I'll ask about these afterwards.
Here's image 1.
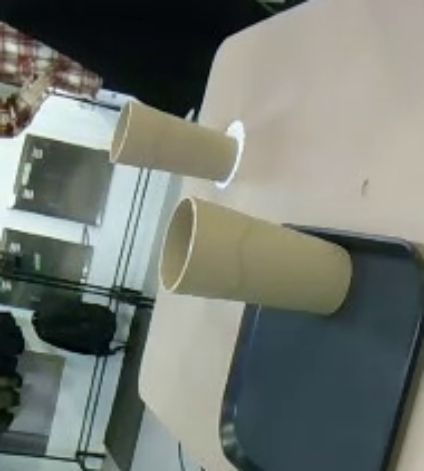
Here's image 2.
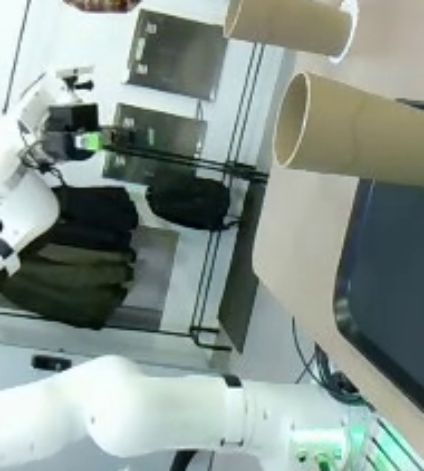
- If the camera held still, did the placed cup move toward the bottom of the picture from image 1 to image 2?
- No.
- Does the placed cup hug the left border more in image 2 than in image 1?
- No.
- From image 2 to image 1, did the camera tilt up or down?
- Up.
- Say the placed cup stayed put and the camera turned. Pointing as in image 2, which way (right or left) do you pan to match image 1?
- Right.
